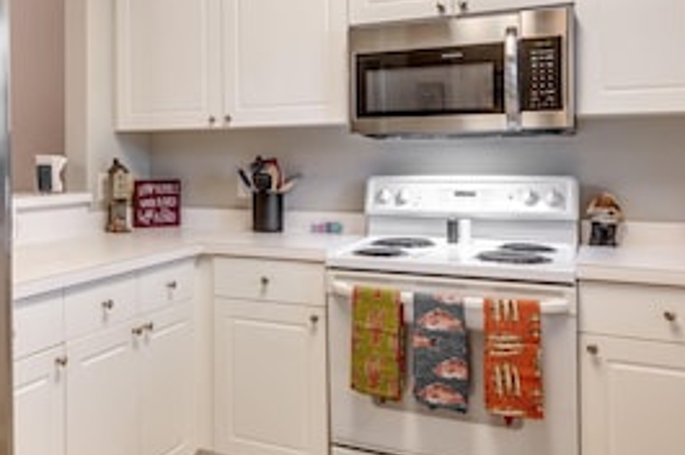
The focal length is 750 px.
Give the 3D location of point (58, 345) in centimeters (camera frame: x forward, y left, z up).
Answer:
(202, 80, -34)

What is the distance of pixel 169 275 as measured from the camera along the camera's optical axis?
2578 millimetres

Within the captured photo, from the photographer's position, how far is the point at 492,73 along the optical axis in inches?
106

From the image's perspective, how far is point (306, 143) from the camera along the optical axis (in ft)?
10.7

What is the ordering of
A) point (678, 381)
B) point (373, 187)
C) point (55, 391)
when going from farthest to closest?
1. point (373, 187)
2. point (678, 381)
3. point (55, 391)

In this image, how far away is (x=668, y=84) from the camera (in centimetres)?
263

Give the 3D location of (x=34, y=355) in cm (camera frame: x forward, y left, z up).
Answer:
(192, 83, -35)

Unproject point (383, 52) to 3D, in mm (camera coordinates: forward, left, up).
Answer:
(2801, -134, 642)

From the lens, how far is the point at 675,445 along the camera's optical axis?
2.42 metres

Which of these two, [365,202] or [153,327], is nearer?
[153,327]

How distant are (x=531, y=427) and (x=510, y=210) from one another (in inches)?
30.5

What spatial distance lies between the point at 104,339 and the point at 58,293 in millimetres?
279

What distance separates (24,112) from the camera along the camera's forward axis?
402 centimetres

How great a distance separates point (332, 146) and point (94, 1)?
1.21 metres

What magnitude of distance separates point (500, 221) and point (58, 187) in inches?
67.8

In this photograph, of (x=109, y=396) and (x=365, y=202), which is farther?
(x=365, y=202)

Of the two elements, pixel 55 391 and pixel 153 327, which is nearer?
pixel 55 391

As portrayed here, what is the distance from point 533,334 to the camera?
240cm

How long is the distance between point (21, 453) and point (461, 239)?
1.73 m

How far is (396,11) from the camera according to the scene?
2813mm

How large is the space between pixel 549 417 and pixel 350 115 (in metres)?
1.17

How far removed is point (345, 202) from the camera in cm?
324

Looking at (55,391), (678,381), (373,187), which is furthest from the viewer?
(373,187)
